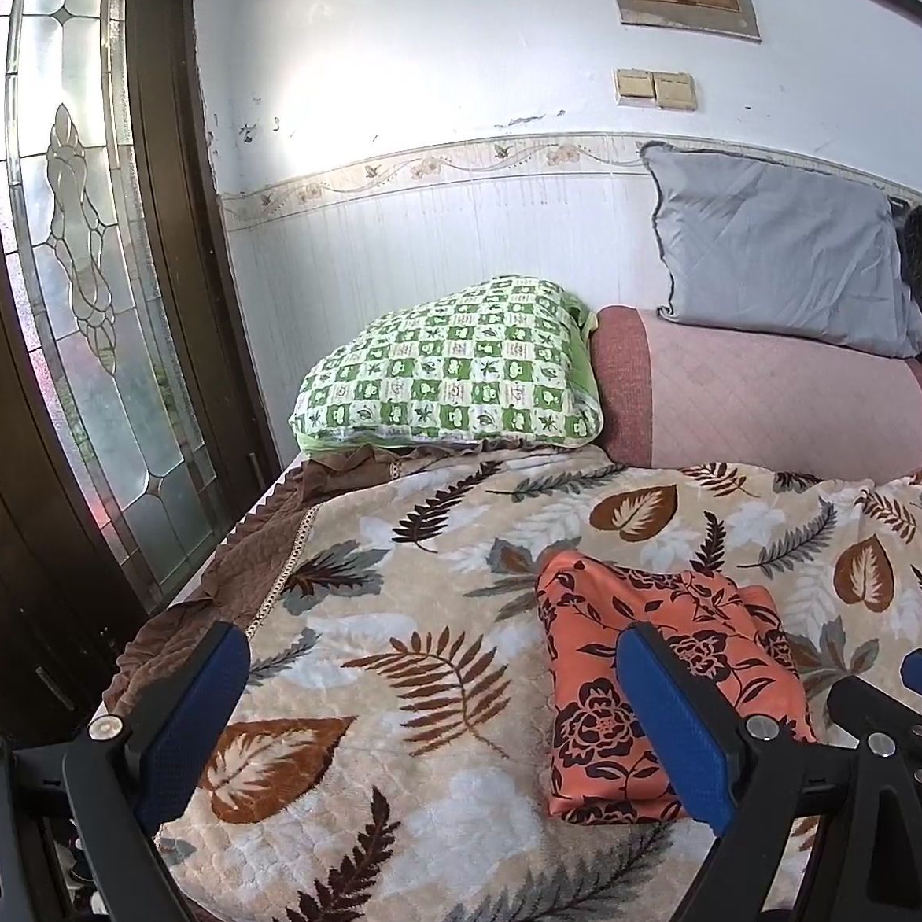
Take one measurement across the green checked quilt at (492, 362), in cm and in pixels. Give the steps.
Actual size ≈ 48.7 cm
Edge pixels: (316, 366), (589, 360)
Size in the image = sqrt((589 - 316)^2 + (366 - 360)^2) = 273 px
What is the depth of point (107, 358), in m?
0.77
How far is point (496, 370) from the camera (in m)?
0.73
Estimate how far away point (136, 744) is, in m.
0.07
